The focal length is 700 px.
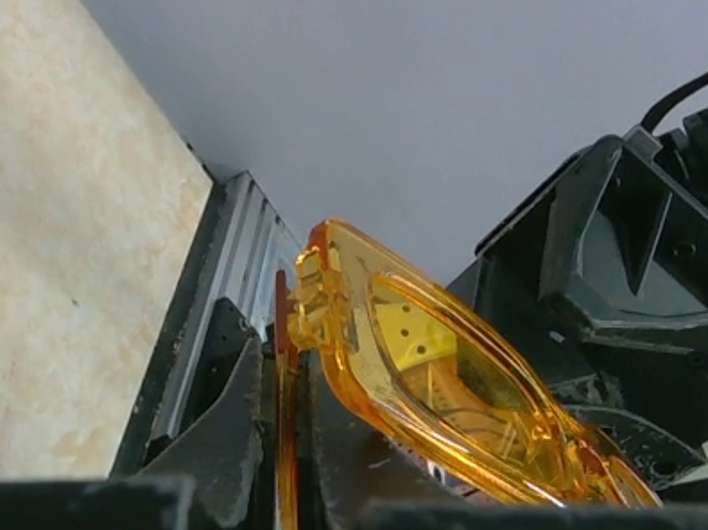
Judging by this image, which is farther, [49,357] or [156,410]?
[156,410]

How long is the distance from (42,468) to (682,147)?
0.393 m

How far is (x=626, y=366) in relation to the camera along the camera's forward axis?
234mm

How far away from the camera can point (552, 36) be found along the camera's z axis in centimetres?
73.2

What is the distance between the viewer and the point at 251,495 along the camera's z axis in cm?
7.0

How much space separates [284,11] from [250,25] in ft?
0.130

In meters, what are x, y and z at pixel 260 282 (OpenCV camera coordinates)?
(-0.106, 0.019, 0.785)

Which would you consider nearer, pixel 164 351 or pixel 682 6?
pixel 164 351

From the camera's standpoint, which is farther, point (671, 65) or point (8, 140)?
point (671, 65)

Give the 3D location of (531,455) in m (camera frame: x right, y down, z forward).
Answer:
(0.032, 0.035, 0.131)

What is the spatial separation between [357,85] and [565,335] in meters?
0.594

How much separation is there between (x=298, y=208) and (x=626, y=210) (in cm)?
68.4

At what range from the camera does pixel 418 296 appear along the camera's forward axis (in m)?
0.132

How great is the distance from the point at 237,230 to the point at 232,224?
0.012 metres

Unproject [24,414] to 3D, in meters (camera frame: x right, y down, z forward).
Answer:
(-0.209, 0.095, 0.423)

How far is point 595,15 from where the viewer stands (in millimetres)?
716

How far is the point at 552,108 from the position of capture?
2.569 ft

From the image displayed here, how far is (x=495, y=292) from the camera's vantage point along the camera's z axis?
218 millimetres

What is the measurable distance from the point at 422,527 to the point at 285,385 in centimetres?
8.8

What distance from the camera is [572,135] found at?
80.5 cm

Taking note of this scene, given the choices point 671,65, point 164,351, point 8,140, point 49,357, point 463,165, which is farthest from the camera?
point 463,165

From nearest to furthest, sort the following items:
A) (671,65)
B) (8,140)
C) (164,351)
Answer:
1. (8,140)
2. (164,351)
3. (671,65)

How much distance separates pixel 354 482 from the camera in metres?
0.077
